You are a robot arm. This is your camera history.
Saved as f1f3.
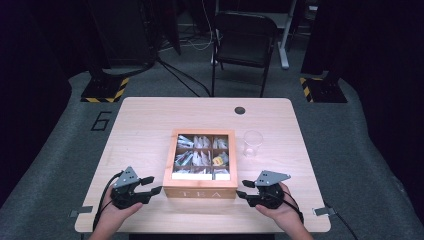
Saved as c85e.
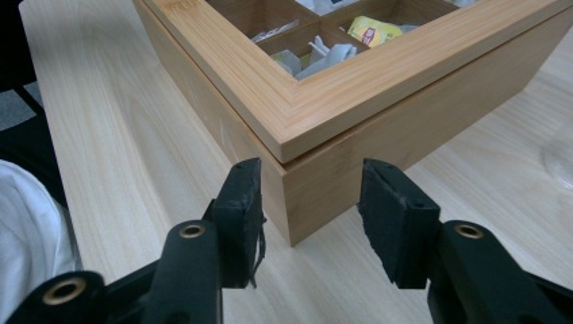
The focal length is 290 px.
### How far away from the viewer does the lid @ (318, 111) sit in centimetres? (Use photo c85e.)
10.5

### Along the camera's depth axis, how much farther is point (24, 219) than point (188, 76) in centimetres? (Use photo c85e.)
4.2

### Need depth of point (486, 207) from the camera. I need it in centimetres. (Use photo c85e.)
17.7

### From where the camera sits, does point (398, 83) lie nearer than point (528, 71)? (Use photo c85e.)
Yes

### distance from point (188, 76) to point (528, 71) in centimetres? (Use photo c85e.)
23.3

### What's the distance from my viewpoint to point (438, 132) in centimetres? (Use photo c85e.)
18.2

